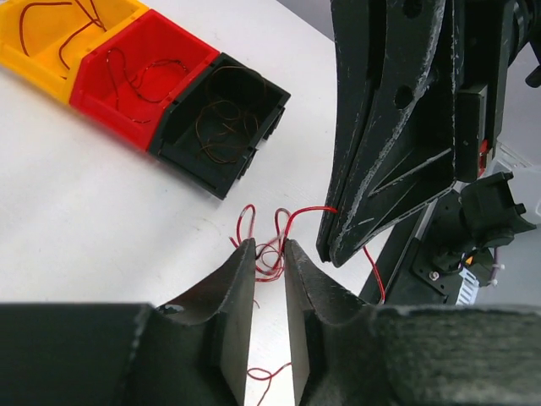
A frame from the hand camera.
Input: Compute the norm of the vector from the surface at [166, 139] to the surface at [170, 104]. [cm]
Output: ~4.9 cm
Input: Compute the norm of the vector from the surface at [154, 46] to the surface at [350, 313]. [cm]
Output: ~54.1 cm
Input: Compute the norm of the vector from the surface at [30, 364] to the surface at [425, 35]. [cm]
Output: ~14.9 cm
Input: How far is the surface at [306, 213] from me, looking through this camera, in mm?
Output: I'd say 497 mm.
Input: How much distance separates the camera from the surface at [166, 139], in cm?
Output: Close to 44.5 cm.
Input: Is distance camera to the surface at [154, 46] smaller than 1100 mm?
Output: Yes
